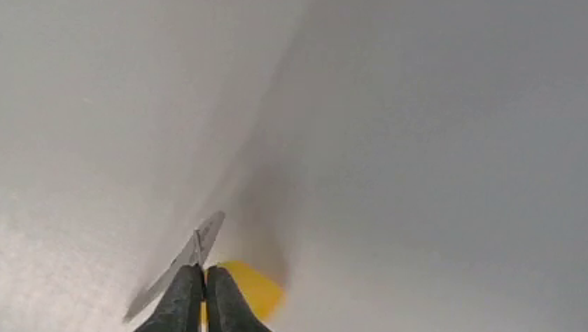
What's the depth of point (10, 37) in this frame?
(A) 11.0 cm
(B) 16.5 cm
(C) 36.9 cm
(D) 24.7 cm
B
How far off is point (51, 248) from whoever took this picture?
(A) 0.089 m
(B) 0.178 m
B
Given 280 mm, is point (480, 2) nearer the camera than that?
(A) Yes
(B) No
A
